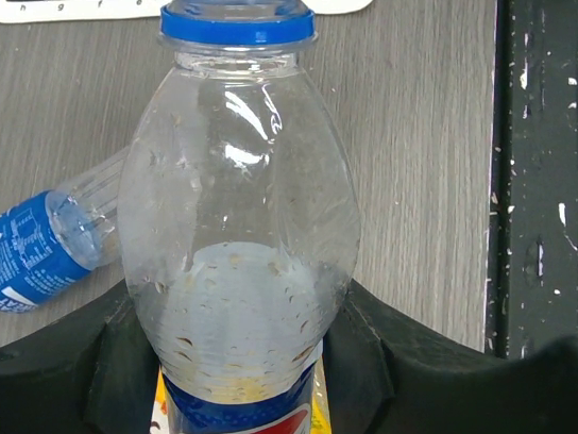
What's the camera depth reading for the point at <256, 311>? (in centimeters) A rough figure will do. 9
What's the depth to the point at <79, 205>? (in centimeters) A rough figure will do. 28
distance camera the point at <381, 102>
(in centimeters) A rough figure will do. 33
